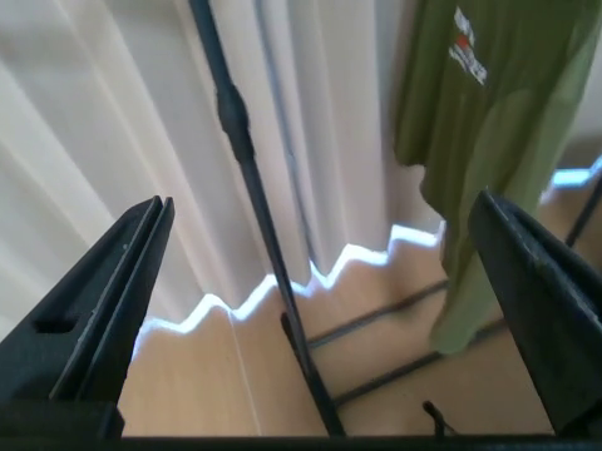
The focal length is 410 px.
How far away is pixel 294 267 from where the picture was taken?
1.037 metres

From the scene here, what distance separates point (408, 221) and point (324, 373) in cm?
46.1

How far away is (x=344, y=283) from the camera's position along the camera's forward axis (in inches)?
46.70

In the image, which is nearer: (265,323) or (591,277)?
(591,277)

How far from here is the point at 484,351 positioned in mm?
1028

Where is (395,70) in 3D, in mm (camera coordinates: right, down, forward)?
(169, -276, 731)

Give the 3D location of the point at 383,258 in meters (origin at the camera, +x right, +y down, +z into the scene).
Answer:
(0.242, 0.098, 1.215)

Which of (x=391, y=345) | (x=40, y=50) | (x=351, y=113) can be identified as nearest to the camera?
(x=40, y=50)

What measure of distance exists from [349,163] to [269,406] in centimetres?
62.3

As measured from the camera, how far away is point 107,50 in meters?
0.536

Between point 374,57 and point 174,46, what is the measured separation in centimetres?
33.0

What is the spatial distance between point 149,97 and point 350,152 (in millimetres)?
409

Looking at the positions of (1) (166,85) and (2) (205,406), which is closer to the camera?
(1) (166,85)

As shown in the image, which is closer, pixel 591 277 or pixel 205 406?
pixel 591 277

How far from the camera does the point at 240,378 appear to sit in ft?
3.468

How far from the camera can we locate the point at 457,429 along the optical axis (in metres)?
0.935

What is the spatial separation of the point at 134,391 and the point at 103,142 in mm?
732

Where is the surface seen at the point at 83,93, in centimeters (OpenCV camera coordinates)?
(-30.9, -18.8, 57.0)

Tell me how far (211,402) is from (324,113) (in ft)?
2.504

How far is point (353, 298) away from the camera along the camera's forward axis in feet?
3.792

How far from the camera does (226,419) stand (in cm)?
100.3

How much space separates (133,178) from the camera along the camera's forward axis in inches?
28.03

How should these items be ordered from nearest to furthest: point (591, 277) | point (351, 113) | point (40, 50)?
1. point (591, 277)
2. point (40, 50)
3. point (351, 113)
